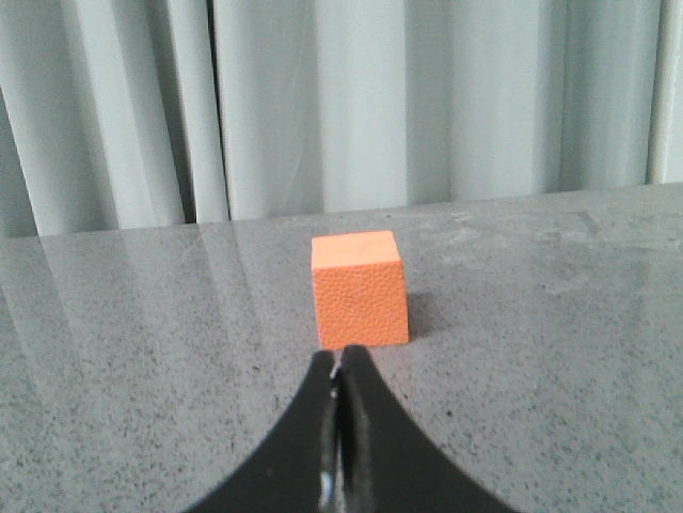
Does the spot at pixel <441, 266> or the spot at pixel <239, 41> sit farther from the camera?
A: the spot at pixel <441, 266> B: the spot at pixel <239, 41>
Answer:
B: the spot at pixel <239, 41>
Estimate the distance that separates the spot at pixel <260, 360> and the spot at pixel <552, 275>.
A: 9.7 inches B: 6.5 inches
Answer:
A: 9.7 inches
Looking at this photo, what's the depth of the spot at pixel <552, 275>?
A: 17.0 inches B: 10.3 inches C: 3.7 inches D: 6.2 inches
Answer:
A: 17.0 inches
